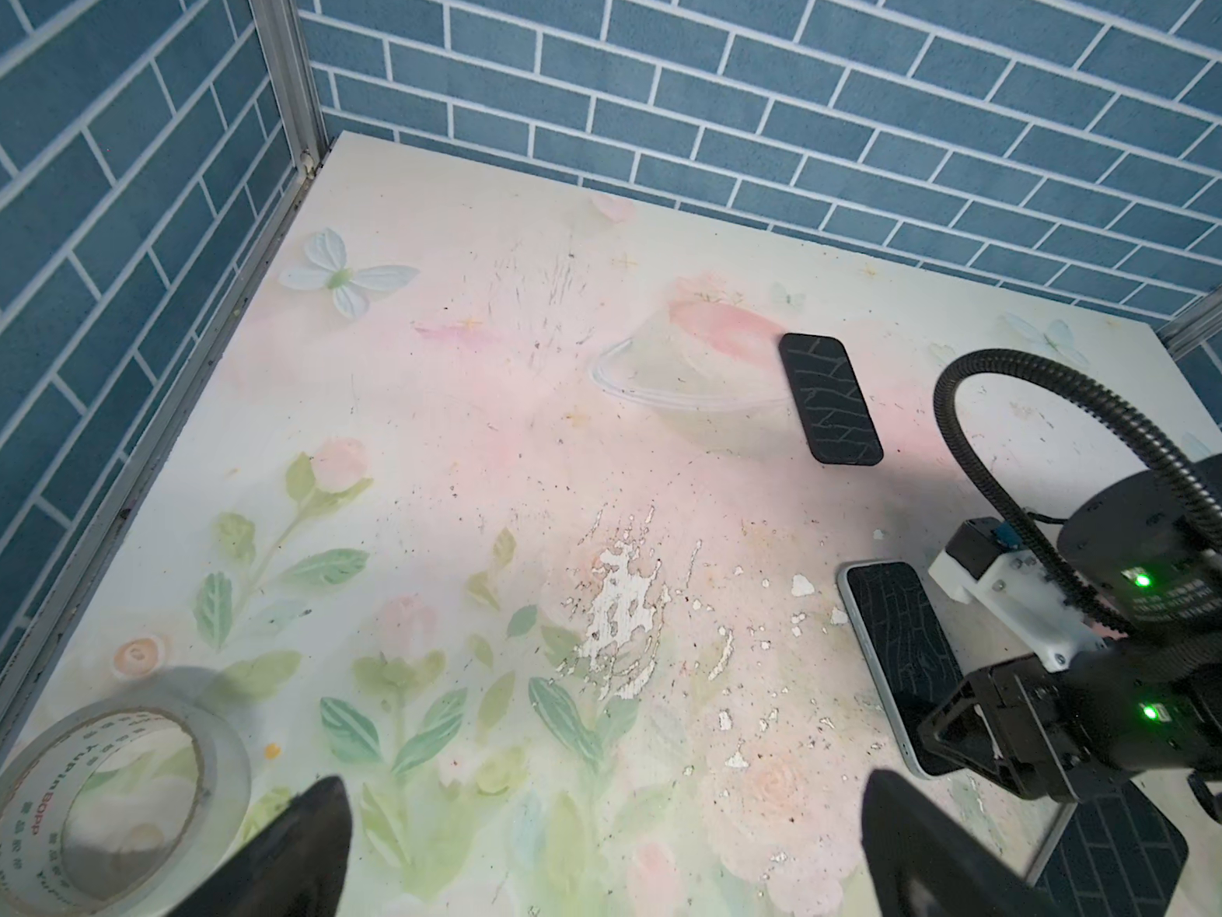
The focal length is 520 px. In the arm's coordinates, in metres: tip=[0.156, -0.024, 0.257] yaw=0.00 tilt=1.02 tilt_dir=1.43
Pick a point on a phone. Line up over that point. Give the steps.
Phone: at (900, 636)
Spot straight below the gripper: (503, 821)
Error right in the image ≈ 0.290 m
Error up in the image ≈ 0.110 m
Image right, in the arm's axes = (cos(yaw), sin(yaw)) = (cos(0.00), sin(0.00)) = (1.000, 0.000)
Image up, in the arm's axes = (-sin(yaw), cos(yaw)) = (0.000, 1.000)
Move = error right × image right + error up × image up = 0.290 × (1.000, 0.000) + 0.110 × (0.000, 1.000) = (0.290, 0.110) m
Target = tip + move = (0.156, -0.024) + (0.290, 0.110) = (0.446, 0.086) m
Distance to move = √(0.290² + 0.110²) = 0.310 m
Lined up to begin with (within 0.02 m)? 0.310 ≥ 0.02, so no
